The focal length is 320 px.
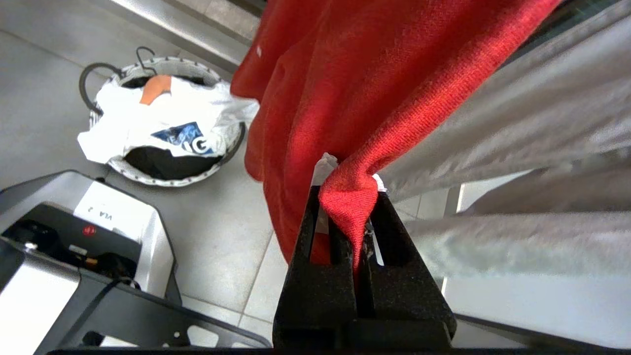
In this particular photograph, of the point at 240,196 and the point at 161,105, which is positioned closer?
the point at 161,105

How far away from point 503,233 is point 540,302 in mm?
824

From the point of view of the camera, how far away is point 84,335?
0.993 ft

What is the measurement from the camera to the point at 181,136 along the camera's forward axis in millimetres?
868

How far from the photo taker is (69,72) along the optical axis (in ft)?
3.738

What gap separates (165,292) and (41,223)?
0.362 metres

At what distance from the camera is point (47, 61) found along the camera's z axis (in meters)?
1.122

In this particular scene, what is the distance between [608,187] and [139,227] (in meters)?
0.978

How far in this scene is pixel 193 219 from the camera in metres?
1.165

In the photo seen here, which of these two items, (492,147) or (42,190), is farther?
(42,190)

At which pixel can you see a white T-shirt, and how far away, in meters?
(147,128), 0.843 meters

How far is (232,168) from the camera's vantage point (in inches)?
48.64

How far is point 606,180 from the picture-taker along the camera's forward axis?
33.5 cm

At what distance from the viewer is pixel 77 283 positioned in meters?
0.309

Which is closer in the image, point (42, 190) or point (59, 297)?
point (59, 297)

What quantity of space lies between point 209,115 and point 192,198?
0.415m

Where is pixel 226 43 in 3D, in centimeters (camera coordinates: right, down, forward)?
(-34.8, -51.8, 122.2)

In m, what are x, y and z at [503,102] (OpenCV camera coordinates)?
(0.297, -0.120, 0.507)

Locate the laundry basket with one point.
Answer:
(147, 180)
